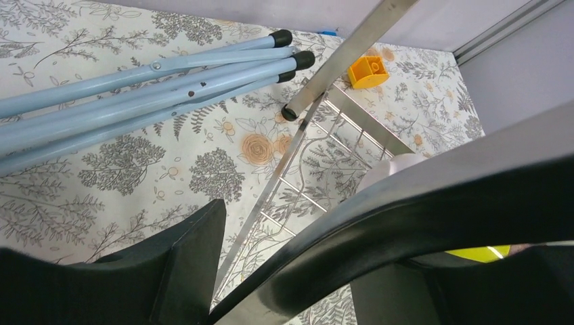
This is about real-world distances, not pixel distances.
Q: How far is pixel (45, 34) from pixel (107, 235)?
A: 8.0 in
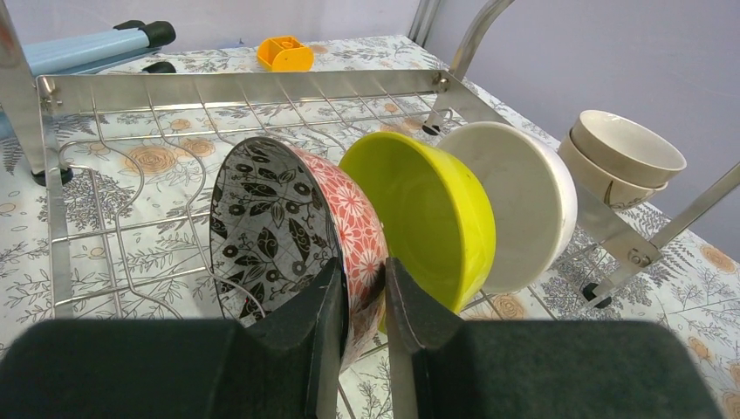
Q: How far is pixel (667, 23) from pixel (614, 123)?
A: 6.5 in
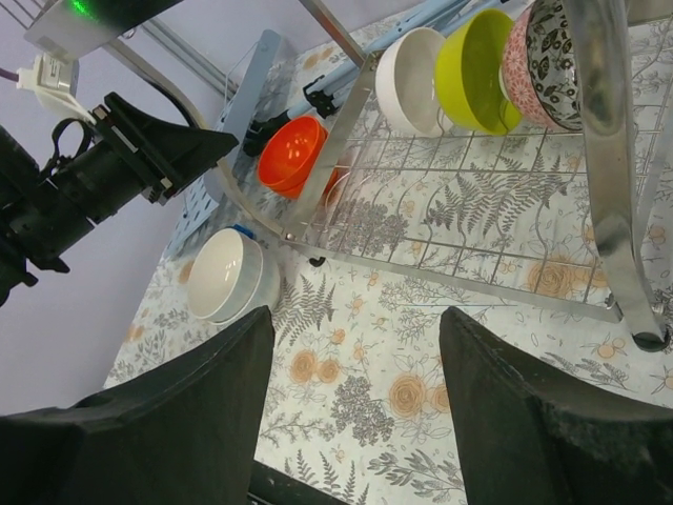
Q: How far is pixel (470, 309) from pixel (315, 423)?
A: 8.0 in
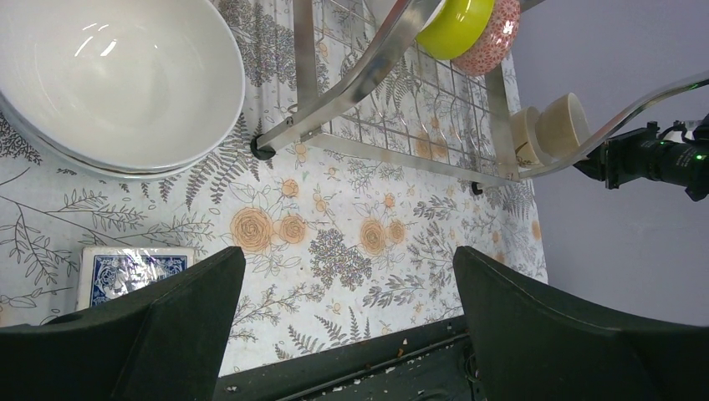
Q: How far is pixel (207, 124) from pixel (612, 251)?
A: 31.0 in
